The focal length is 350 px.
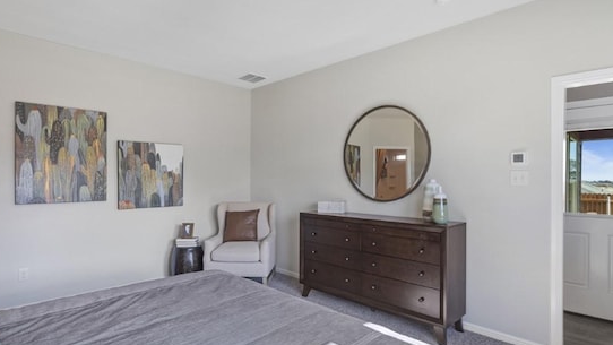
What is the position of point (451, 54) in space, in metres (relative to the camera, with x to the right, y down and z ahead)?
(1.25, -1.02, 3.09)

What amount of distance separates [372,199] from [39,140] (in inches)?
130

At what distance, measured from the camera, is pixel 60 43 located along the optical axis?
3.31m

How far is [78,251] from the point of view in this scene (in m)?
3.40

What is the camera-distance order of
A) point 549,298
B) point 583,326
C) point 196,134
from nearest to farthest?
point 549,298 → point 583,326 → point 196,134

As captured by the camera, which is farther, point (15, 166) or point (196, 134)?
point (196, 134)

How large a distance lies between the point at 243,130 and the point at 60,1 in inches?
106

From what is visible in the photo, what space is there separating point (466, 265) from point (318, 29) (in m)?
2.38

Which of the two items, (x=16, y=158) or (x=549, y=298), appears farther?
(x=16, y=158)

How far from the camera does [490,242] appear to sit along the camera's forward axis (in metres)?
2.84

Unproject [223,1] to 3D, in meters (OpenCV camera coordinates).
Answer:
(-0.62, -1.27, 2.59)

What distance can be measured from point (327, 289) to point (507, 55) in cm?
254

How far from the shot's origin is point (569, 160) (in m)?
3.60

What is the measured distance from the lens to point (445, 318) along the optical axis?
261 centimetres

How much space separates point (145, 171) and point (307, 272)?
85.2 inches

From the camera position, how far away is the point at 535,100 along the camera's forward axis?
2.66m

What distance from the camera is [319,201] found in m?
3.99

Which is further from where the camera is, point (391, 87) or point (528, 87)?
point (391, 87)

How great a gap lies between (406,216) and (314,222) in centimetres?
90

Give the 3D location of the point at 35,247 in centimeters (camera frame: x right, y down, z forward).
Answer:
(-257, 71, 314)

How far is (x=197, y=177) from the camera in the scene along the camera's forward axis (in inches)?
174

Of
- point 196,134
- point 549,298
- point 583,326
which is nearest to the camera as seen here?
point 549,298

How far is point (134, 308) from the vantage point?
1665mm
